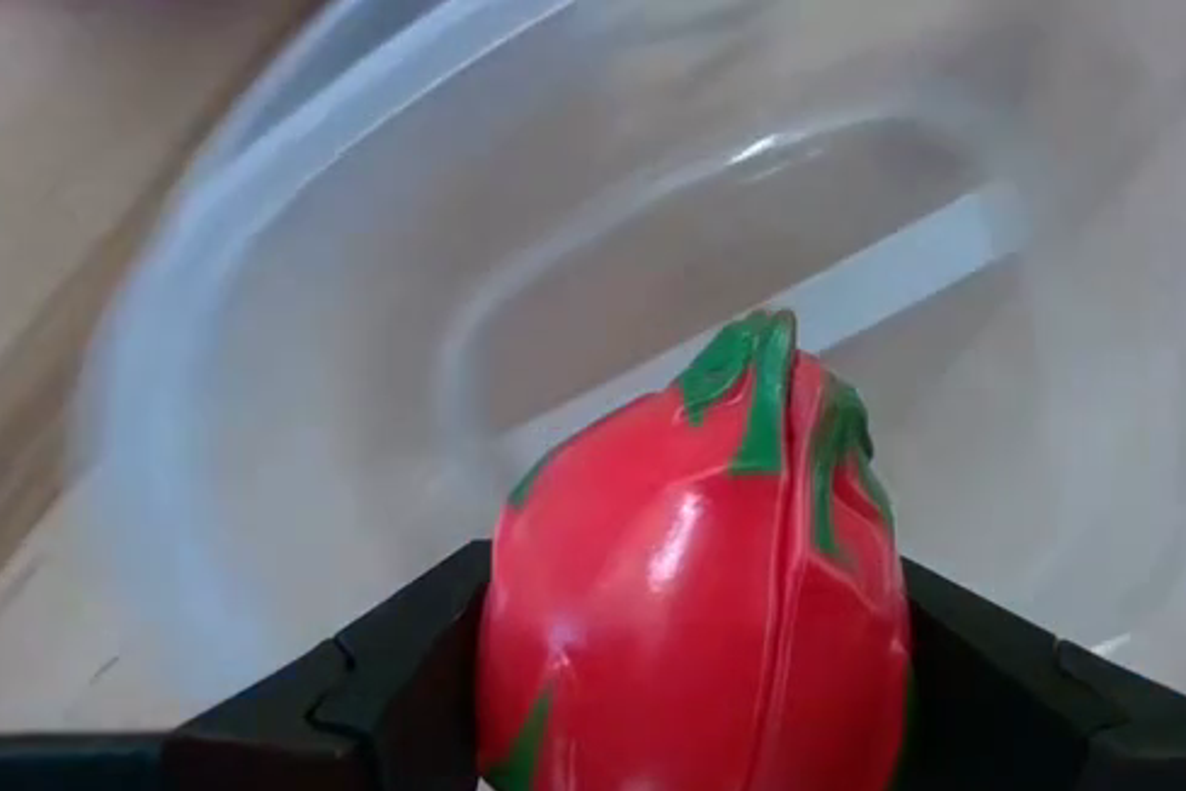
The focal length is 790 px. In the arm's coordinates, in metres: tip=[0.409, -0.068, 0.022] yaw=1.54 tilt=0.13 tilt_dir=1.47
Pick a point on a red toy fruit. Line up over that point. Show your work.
Red toy fruit: at (697, 636)
Going straight down, the gripper lands at: (685, 580)
Gap right in the picture ~ -0.006 m
Gap up in the picture ~ 0.016 m (measured in the arm's xy plane; from this camera angle, the point appears below the landing spot)
Picture right, in the arm's axes = (cos(yaw), sin(yaw)) = (cos(1.54), sin(1.54)) = (0.031, 1.000)
Picture up, in the arm's axes = (-sin(yaw), cos(yaw)) = (-1.000, 0.031)
Move = gap right * picture right + gap up * picture up = -0.006 * (0.031, 1.000) + 0.016 * (-1.000, 0.031) = (-0.016, -0.006) m
New position = tip + move = (0.409, -0.068) + (-0.016, -0.006) = (0.393, -0.074) m
Distance to move = sqrt((-0.016)**2 + (-0.006)**2) = 0.017 m
Lined up before the move (within 0.02 m)? 0.017 < 0.02, so yes
